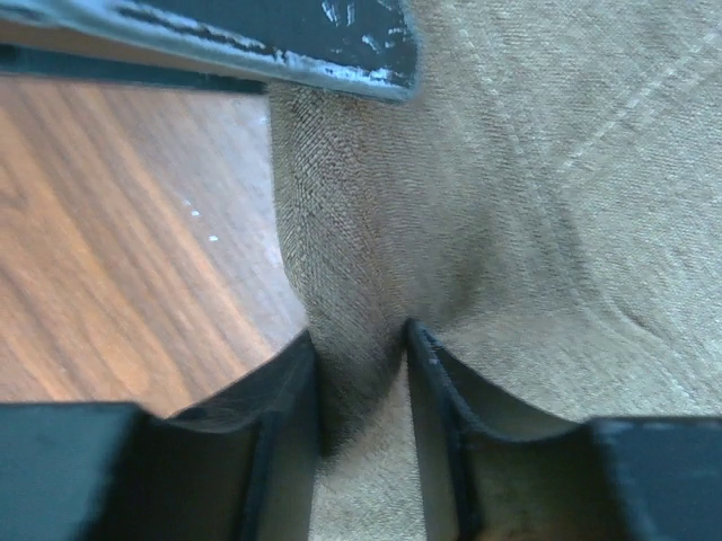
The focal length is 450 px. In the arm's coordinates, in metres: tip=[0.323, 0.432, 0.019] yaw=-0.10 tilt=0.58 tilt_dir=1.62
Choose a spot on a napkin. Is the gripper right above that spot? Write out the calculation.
Napkin: pixel (361, 372)
Where the gripper would land: (365, 330)
Gap right in the image ~ -0.001 m
Gap up in the image ~ -0.011 m
Image right, in the arm's axes = (cos(yaw), sin(yaw)) = (cos(-0.10), sin(-0.10)) = (0.995, -0.100)
Image up, in the arm's axes = (-sin(yaw), cos(yaw)) = (0.100, 0.995)
Move = gap right * image right + gap up * image up = -0.001 * (0.995, -0.100) + (-0.011) * (0.100, 0.995) = (-0.002, -0.011) m
Target = tip + move = (0.323, 0.432) + (-0.002, -0.011) = (0.321, 0.421) m
Length of the move = sqrt((-0.002)**2 + (-0.011)**2) = 0.011 m
Lined up (within 0.02 m)? 0.011 < 0.02, so yes
